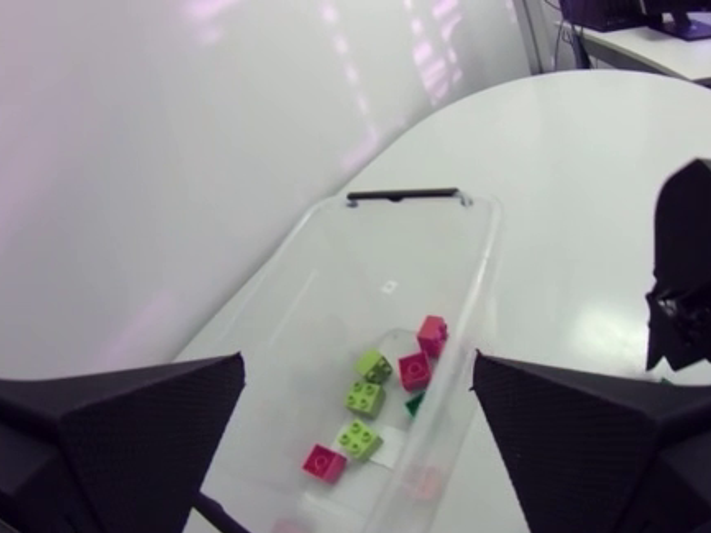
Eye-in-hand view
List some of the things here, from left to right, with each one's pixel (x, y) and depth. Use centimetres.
1. red toy block: [322, 463]; 33.2 cm
2. lime green toy block: [358, 441]; 33.5 cm
3. lime green toy block: [365, 399]; 36.3 cm
4. lime green toy block: [373, 366]; 37.8 cm
5. red toy block: [414, 371]; 37.0 cm
6. red toy block: [432, 337]; 37.0 cm

